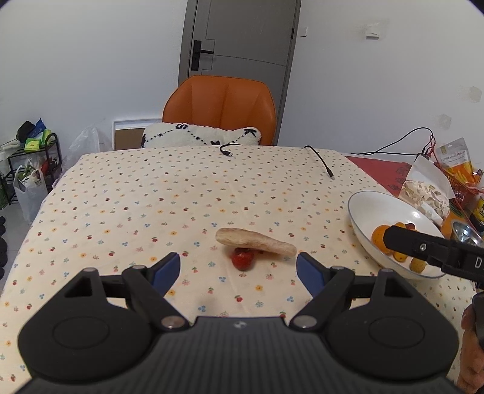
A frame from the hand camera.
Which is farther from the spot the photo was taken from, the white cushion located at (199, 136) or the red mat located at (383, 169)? The white cushion.
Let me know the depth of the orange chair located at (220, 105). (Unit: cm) 91.8 cm.
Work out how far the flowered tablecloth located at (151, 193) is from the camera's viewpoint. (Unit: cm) 34.1 cm.
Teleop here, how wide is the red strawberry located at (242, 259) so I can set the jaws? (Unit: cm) 2.5 cm.
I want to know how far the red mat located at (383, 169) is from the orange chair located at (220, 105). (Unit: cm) 70.2 cm.
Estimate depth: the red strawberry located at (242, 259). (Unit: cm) 23.2 cm.
